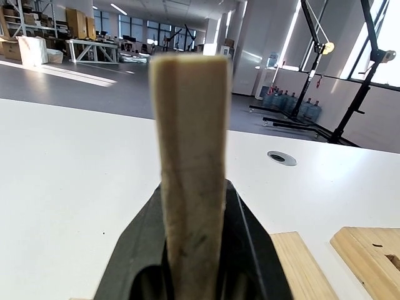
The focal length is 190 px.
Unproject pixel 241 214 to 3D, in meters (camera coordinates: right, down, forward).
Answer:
(0.014, 0.017, 0.062)

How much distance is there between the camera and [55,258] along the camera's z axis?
14.6 centimetres

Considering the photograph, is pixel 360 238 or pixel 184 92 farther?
pixel 360 238

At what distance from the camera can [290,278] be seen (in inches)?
5.88

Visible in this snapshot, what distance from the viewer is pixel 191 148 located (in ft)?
0.165

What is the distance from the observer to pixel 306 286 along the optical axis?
0.144m

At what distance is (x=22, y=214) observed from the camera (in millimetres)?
172

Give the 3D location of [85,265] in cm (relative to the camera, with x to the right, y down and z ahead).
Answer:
(-8.8, 7.8, 14.6)

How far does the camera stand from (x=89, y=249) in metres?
0.157

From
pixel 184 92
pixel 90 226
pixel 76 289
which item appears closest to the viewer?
pixel 184 92

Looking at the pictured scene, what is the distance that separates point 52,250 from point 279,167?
1.081 ft

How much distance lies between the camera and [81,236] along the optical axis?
0.164 m

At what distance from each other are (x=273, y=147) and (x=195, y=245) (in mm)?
401

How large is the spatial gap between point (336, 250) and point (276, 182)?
0.116 metres

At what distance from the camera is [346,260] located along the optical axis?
0.628 feet

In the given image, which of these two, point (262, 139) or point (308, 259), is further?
point (262, 139)

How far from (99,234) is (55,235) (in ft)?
0.113

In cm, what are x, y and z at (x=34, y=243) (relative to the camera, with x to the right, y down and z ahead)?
(-13.3, 6.4, 15.2)

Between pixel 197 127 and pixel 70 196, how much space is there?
0.206m

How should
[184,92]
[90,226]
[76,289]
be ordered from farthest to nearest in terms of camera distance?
1. [90,226]
2. [76,289]
3. [184,92]

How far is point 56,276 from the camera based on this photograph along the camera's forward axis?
0.135 metres

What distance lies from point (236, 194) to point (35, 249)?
172 mm

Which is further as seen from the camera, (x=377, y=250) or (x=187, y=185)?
(x=377, y=250)
